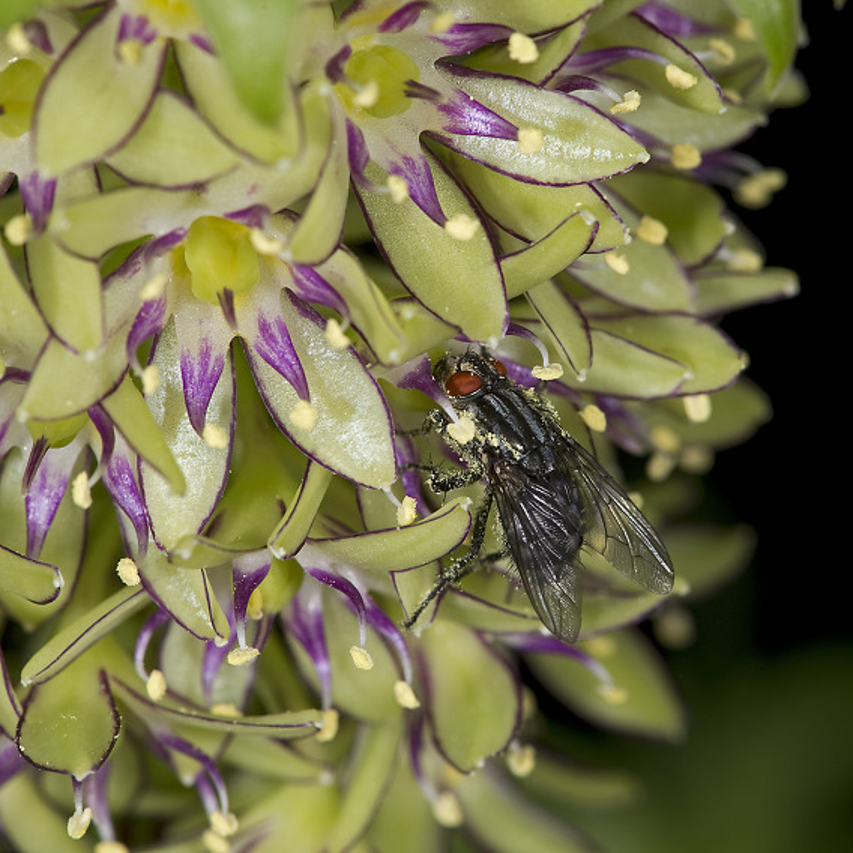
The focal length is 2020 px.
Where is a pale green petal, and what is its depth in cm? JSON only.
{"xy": [560, 129], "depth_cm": 6.2}
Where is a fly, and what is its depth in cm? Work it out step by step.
Pixel: (539, 496)
Edge pixels: (440, 361), (654, 592)
Span in the image = sqrt((654 - 440)^2 + (592 - 361)^2) = 315 px
True span ≈ 1.1 cm
Distance = focal length * true span / span in the image = 2020 * 1.1 / 315 = 7.1 cm
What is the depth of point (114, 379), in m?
0.06
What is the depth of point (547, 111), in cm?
6.2
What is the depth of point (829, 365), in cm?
9.1
